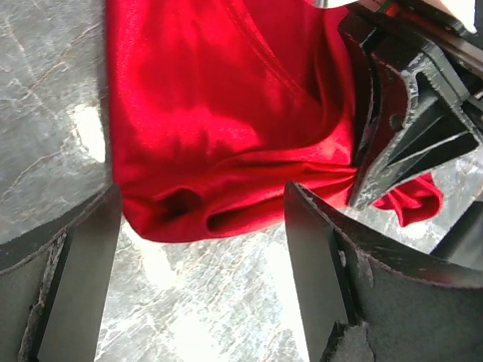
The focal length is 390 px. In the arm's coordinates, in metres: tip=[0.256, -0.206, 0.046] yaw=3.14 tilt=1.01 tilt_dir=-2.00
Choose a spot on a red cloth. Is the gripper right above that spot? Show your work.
Red cloth: at (233, 81)
Spot straight below the gripper: (162, 186)
Offset right in the picture: about 0.041 m
Offset up in the picture: about 0.052 m
Picture right, in the arm's axes = (cos(yaw), sin(yaw)) = (cos(3.14), sin(3.14)) = (-1.000, 0.002)
Picture up, in the arm's axes = (-sin(yaw), cos(yaw)) = (-0.002, -1.000)
Move = offset right * picture right + offset up * picture up = 0.041 * (-1.000, 0.002) + 0.052 * (-0.002, -1.000) = (-0.041, -0.052) m
Target = tip + move = (0.256, -0.206) + (-0.041, -0.052) = (0.215, -0.258) m
Length of the move = sqrt((-0.041)^2 + (-0.052)^2) = 0.066 m
Lined up (within 0.02 m)? 0.066 >= 0.02, so no
